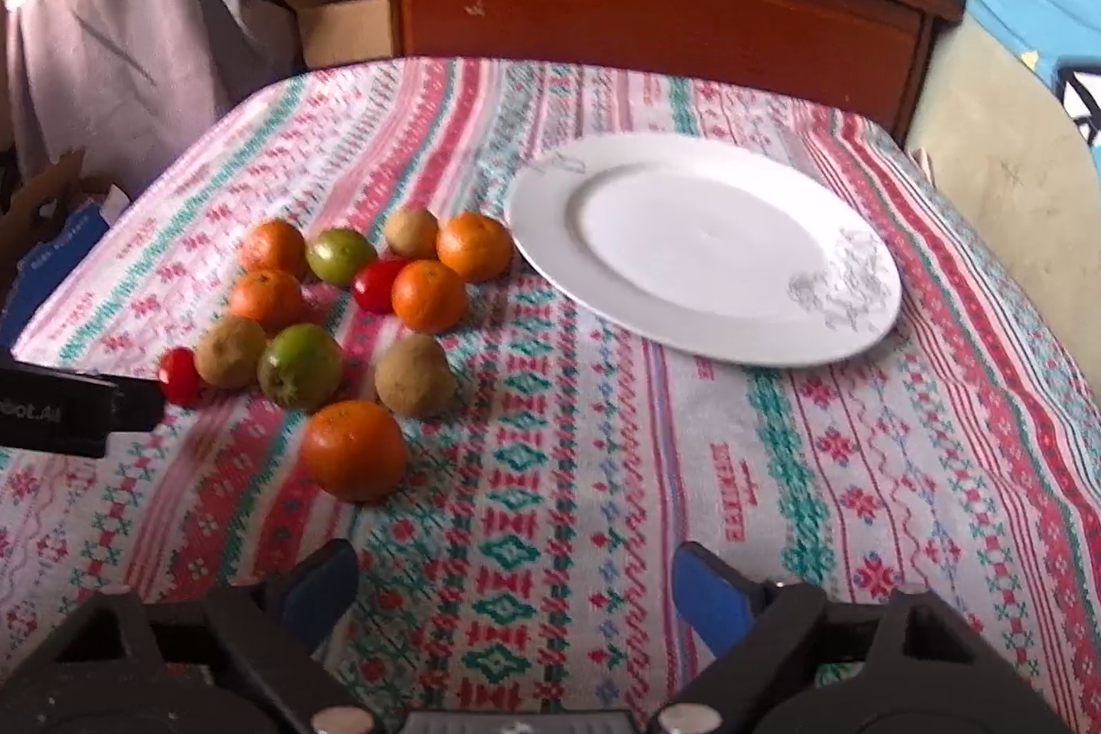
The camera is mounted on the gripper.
1. Which one is farther, camera-wise: the small orange fruit at 354,444 or the white plate at 705,248? Tell me briefly.
The white plate is the more distant one.
2. In the real world, how wide is the kiwi at 415,383? Tell me briefly.
Around 3 centimeters, I'd say.
3. The small orange fruit at 354,444: how wide? Tell me briefly.
I'd put it at 3 centimeters.
4. Please determine how far apart the kiwi at 415,383 and the white plate at 705,248 are. Tell me briefly.
The distance is about 17 centimeters.
